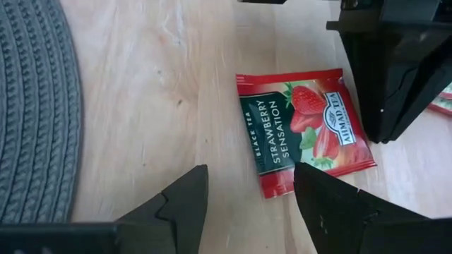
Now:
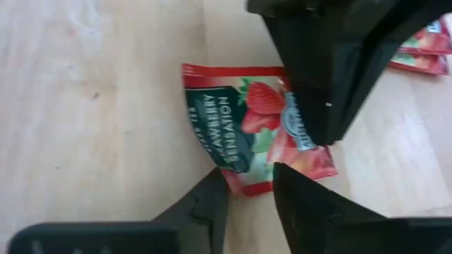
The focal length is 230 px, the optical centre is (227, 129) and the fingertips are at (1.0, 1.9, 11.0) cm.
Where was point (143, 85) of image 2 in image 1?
[220, 96]
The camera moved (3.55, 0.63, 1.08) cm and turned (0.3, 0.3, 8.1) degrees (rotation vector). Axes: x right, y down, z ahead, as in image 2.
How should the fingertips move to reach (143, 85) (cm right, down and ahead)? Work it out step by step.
Same point in image 1: (220, 96)
Lens distortion: small
Without the rotation = (220, 96) rotated by (-0.3, -0.3, -8.1) degrees = (214, 99)
Disparity in x = 214 - 143 = 71 px
Pixels from centre = 214 - 227 = -13 px
Depth = (focal length * move right - pixels from centre * move ahead) / disparity = (230 * 3.55 - (-13) * 1.08) / 71 = (816.5 - (-14.04)) / 71 = 830.54 / 71 = 11.7 cm
Right of the camera = (x - centre x) * depth / focal length = (143 - 227) * 11.7 / 230 = -4.3 cm
Down from the camera = (y - centre y) * depth / focal length = (85 - 129) * 11.7 / 230 = -2.2 cm
From the fingertips = (right, down, depth) - fingertips = (-4.3, -2.2, 11.7) - (1.0, 1.9, 11.0) = (-5.3, -4.1, 0.7) cm
Would closing now pinch that exact spot? no
